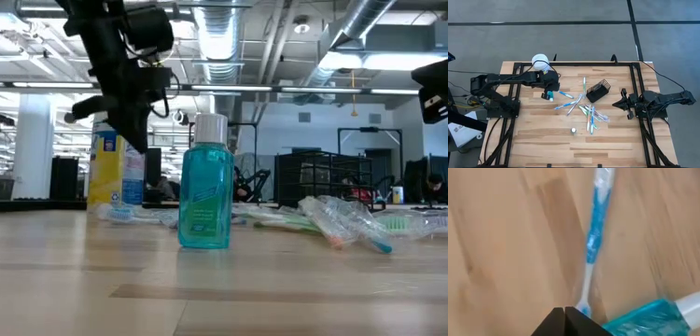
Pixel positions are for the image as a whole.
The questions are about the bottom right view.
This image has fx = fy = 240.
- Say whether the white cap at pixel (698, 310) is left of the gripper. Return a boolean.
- False
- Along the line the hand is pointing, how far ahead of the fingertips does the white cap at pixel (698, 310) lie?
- 5.0 cm
